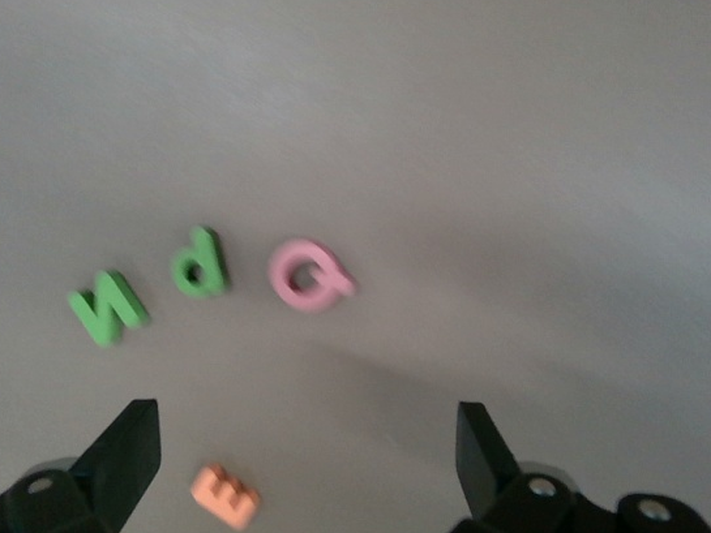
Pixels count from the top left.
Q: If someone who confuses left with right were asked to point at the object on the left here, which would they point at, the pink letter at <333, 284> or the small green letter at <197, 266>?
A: The pink letter.
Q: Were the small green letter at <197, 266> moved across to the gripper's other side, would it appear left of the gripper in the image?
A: No.
